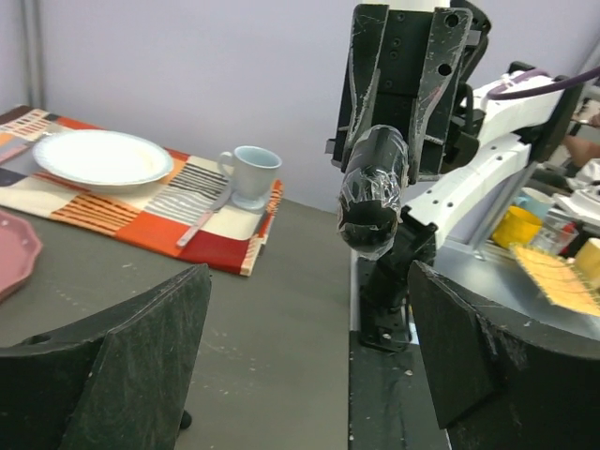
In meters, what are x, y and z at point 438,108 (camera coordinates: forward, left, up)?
(0.223, -0.082, 0.072)

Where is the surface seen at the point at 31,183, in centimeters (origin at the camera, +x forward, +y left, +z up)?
(55.1, 41.6, 6.4)

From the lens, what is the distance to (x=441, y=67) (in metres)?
0.208

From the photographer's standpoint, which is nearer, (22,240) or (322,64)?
(22,240)

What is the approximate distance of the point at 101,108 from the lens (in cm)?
77.9

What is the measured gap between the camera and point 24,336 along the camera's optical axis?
0.362m

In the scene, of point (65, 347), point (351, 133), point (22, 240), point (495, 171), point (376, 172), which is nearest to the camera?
point (65, 347)

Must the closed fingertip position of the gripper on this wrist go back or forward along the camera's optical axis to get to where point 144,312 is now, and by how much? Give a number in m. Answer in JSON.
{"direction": "back", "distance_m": 0.055}

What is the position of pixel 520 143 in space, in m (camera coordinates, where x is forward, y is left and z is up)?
(0.503, -0.299, 0.113)

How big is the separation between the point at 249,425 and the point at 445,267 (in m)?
0.511

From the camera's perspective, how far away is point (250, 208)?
684 millimetres

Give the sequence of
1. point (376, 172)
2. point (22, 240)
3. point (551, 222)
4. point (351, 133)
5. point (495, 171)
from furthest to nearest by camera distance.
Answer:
point (551, 222) → point (495, 171) → point (22, 240) → point (351, 133) → point (376, 172)

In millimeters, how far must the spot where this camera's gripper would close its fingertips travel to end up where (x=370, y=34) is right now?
158

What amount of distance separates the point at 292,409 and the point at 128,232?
13.14 inches

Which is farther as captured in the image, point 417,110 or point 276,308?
point 276,308

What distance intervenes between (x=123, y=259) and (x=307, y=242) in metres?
0.300

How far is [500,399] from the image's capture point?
0.250 feet

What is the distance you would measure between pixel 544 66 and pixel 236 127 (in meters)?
0.596

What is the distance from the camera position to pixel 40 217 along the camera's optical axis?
0.504 metres

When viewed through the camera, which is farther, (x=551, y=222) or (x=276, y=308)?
(x=551, y=222)

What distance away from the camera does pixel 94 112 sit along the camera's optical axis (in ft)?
2.572

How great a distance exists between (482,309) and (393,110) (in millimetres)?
175

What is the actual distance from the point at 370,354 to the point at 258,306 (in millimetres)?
161

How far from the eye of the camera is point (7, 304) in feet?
1.259

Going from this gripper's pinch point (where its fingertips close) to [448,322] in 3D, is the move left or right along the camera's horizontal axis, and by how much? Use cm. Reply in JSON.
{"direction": "right", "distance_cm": 4.0}

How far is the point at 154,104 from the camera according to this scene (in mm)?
762

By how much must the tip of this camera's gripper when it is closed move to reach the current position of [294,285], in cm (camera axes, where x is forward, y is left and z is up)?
(40.1, 1.6, -7.1)
